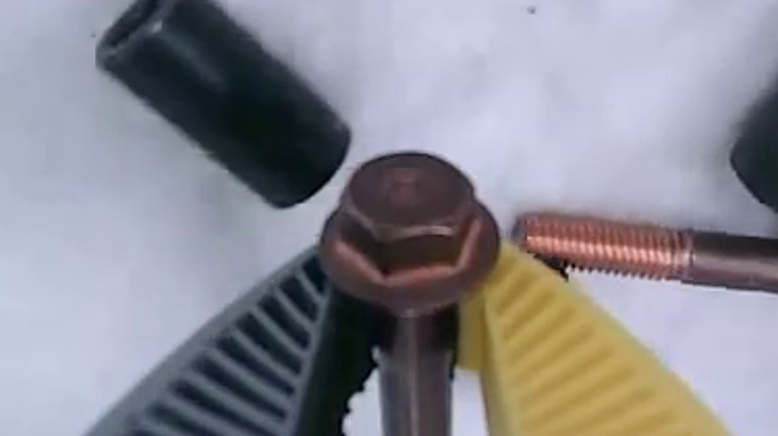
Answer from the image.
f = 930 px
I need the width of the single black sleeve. Maybe 1.6 centimeters.
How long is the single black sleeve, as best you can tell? Looks like 3.6 centimeters.
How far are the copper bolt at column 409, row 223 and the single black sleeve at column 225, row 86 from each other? Close to 3.5 centimeters.
